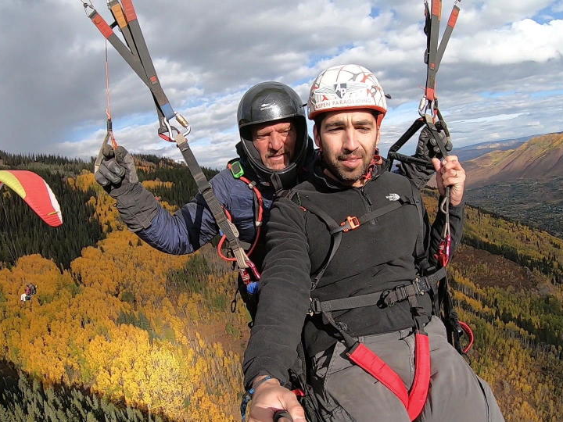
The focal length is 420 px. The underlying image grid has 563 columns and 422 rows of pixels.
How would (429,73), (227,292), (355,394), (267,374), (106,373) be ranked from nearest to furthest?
(267,374), (355,394), (429,73), (106,373), (227,292)

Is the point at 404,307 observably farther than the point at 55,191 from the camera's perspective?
No

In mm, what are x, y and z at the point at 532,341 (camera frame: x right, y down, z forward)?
(5015, 2603, 8390)

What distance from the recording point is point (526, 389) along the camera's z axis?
6.65m

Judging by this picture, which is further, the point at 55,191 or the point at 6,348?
the point at 55,191

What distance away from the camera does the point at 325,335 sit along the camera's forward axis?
2558 mm

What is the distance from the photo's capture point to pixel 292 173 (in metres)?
3.48

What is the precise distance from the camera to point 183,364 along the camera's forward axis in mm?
6332

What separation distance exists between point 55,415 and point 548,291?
40.5ft

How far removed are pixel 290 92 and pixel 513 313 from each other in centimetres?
873

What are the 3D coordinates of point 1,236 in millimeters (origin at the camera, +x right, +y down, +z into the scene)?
(-6223, 565, 9592)

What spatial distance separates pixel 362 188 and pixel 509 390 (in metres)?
5.78

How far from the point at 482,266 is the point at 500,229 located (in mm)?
6342

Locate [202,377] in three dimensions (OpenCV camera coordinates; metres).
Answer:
(-1.13, 2.41, 6.17)

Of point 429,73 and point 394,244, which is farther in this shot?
point 429,73

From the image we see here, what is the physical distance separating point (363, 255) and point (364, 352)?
57 centimetres

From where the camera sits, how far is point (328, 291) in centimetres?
262

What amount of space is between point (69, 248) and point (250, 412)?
29.2 ft

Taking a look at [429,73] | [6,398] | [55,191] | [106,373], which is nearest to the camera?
[429,73]

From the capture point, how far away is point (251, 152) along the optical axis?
367cm

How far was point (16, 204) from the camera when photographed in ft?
36.9

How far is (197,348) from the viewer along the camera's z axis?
681cm

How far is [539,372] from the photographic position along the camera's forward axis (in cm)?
733
